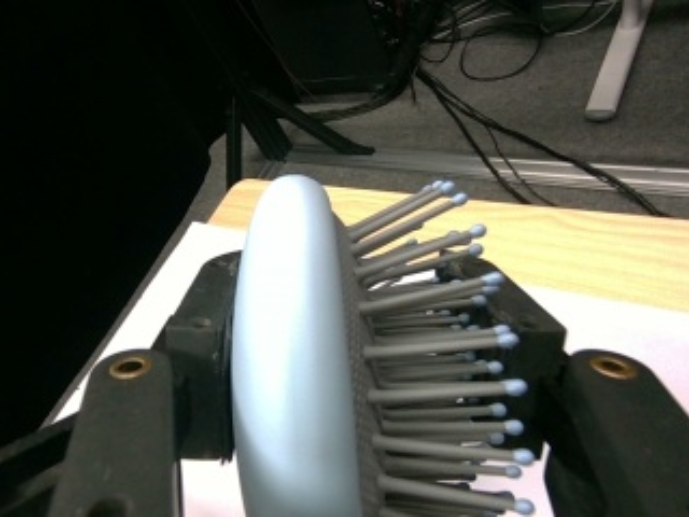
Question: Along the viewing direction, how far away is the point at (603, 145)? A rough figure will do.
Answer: 1.2 metres.

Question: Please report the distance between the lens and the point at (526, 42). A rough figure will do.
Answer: 1.6 metres.

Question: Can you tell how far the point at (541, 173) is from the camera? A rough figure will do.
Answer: 1.2 metres.

